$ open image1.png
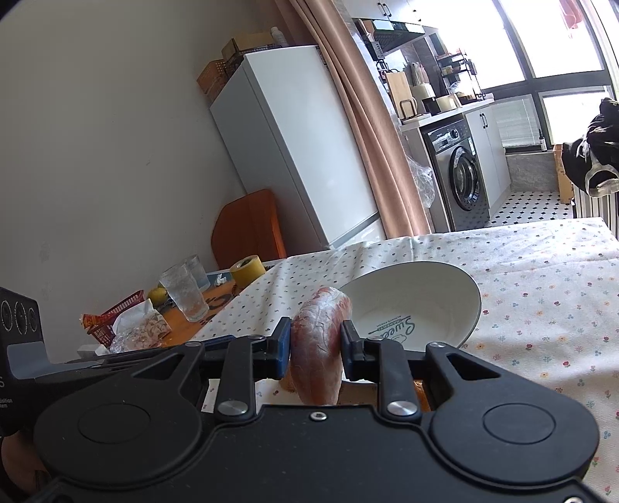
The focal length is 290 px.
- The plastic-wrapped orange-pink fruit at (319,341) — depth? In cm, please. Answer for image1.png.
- roughly 11.5 cm
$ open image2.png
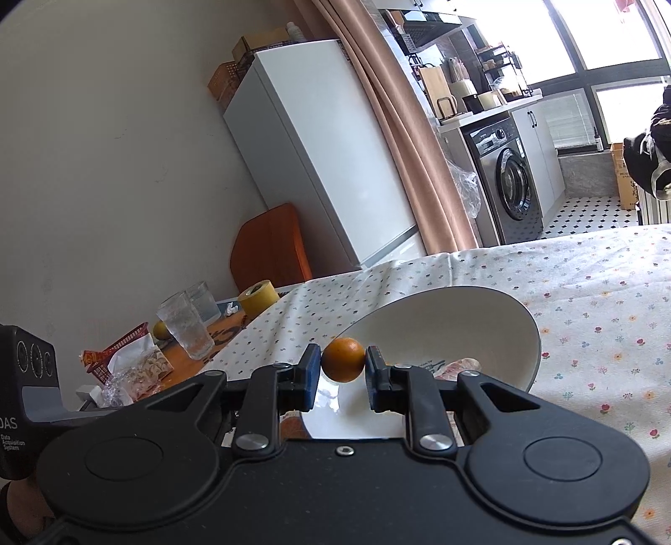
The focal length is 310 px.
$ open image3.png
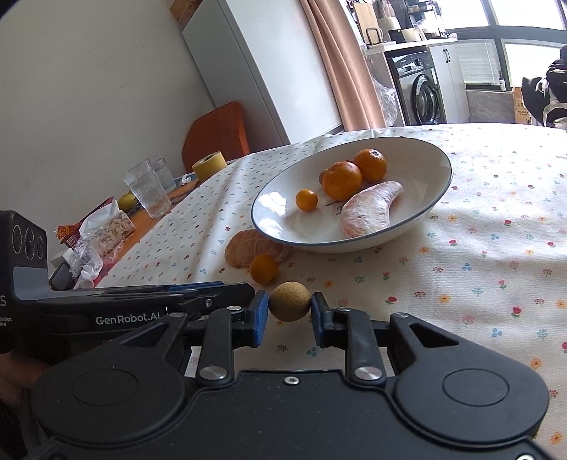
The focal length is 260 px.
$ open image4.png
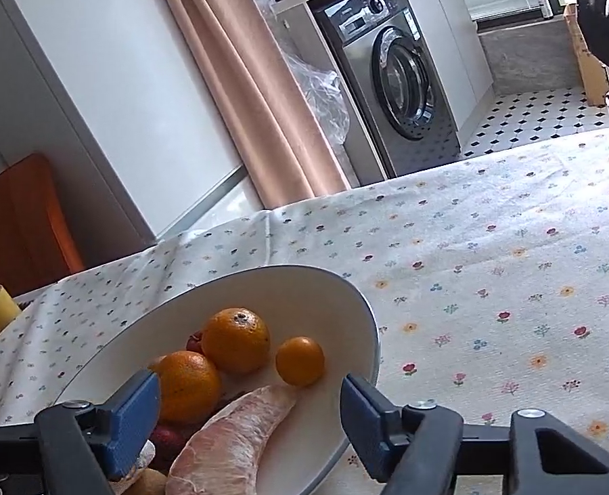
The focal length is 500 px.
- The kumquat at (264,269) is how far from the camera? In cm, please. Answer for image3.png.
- roughly 21.6 cm
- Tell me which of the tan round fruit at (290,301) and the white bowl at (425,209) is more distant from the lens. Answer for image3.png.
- the white bowl
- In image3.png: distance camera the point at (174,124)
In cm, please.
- roughly 121.0 cm
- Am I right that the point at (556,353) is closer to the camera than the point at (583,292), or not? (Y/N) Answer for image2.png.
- Y
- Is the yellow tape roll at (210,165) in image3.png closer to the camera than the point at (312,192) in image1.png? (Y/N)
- Y
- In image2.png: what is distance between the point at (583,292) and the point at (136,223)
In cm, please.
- roughly 143.5 cm
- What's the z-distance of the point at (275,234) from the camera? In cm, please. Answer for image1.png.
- roughly 115.7 cm
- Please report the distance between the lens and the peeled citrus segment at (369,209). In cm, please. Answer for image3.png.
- roughly 21.4 cm
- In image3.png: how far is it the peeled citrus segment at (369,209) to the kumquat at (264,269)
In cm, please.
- roughly 10.0 cm
